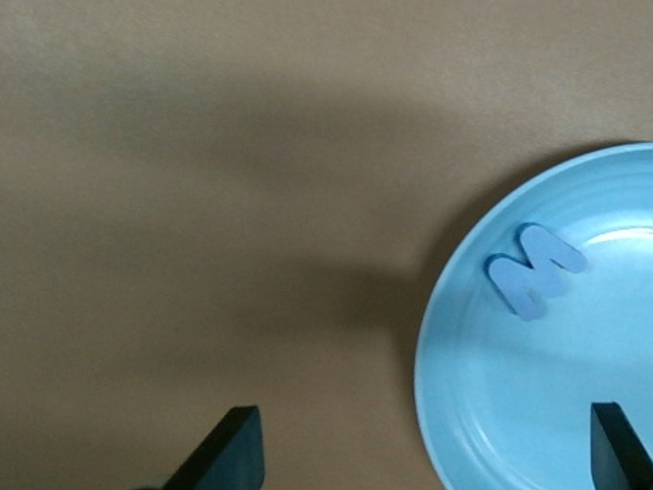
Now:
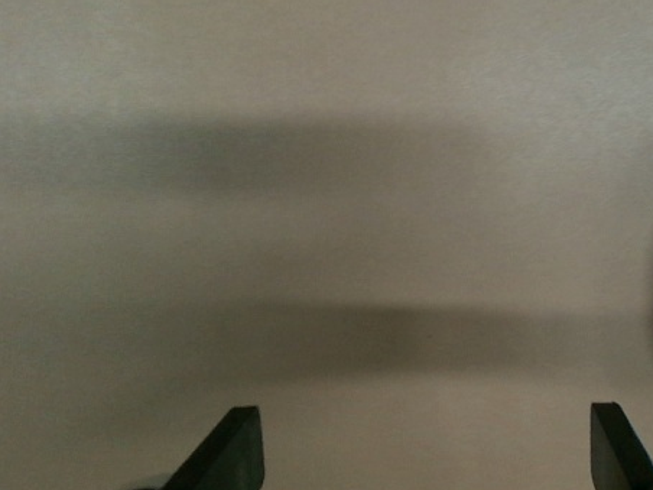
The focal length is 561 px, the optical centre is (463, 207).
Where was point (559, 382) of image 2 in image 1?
[293, 391]
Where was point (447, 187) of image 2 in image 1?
[211, 183]
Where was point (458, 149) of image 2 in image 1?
[228, 149]
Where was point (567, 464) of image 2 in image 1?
[289, 472]
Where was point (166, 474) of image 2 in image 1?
on the gripper
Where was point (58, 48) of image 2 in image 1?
out of view
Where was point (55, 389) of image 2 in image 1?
out of view
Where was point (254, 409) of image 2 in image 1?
on the gripper
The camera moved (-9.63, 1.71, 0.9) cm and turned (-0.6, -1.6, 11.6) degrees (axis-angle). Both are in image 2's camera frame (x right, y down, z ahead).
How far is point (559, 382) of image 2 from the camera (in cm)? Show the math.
Match in image 1: (293, 391)
Lens distortion: small
With the camera's turn undone = (293, 391) rotated by (0.6, 1.6, -11.6) degrees = (350, 412)
Parallax in x = 350 - 559 = -209 px
Pixels from centre = 350 - 463 = -113 px
Depth = (focal length * move right - pixels from centre * move ahead) / parallax = (561 * (-9.63) - (-113) * 0.9) / (-209) = (-5402.43 - (-101.7)) / (-209) = -5300.73 / (-209) = 25.4 cm
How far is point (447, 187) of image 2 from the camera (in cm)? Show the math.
Match in image 1: (211, 183)
Lens distortion: small
With the camera's turn undone = (211, 183) rotated by (0.6, 1.6, -11.6) degrees = (229, 226)
Parallax in x = 229 - 447 = -218 px
Pixels from centre = 229 - 463 = -234 px
Depth = (focal length * move right - pixels from centre * move ahead) / parallax = (561 * (-9.63) - (-234) * 0.9) / (-218) = (-5402.43 - (-210.6)) / (-218) = -5191.83 / (-218) = 23.8 cm
